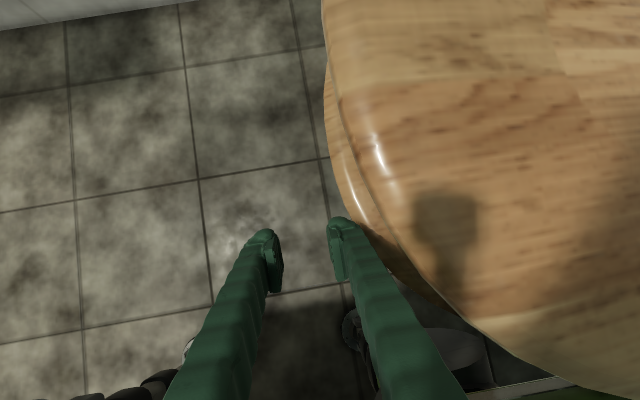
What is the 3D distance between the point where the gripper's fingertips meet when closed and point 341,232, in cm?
3.8

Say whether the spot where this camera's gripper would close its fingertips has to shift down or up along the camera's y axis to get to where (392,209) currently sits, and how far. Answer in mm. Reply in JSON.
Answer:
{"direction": "up", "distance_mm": 35}

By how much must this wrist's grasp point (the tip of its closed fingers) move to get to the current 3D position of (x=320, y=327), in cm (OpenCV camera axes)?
(1.3, 25.2, 41.8)

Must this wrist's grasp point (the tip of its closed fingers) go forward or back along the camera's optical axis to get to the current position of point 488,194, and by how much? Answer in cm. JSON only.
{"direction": "back", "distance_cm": 10.2}

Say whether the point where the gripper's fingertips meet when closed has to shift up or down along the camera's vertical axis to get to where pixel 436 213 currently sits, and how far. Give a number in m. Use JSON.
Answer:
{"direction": "up", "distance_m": 0.034}

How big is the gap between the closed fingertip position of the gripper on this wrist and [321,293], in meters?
0.46

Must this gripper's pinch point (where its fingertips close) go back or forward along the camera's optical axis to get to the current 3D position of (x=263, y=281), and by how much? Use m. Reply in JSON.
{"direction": "back", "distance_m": 0.048}

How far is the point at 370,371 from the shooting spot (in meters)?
0.38

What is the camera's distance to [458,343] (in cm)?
24.3

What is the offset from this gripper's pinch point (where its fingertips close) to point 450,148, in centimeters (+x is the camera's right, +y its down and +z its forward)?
(7.1, -6.3, -10.2)

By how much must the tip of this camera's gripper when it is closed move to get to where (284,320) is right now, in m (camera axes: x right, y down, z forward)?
(-0.069, 0.237, 0.420)

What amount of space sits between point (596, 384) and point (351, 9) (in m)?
0.21

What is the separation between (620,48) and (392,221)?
0.18 metres

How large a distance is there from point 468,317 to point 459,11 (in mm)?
148

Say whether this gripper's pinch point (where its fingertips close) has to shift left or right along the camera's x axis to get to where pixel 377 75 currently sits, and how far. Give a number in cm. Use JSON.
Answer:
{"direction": "right", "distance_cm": 3.8}

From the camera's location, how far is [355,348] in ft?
2.04

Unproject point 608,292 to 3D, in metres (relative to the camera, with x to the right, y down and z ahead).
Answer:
(0.137, 0.044, 0.135)

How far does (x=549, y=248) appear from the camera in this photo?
0.429 feet

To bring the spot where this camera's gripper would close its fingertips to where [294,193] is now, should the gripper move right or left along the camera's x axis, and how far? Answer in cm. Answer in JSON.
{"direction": "left", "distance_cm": 5.0}

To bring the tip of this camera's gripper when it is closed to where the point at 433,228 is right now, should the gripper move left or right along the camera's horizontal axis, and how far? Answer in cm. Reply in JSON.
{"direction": "right", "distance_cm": 6.1}
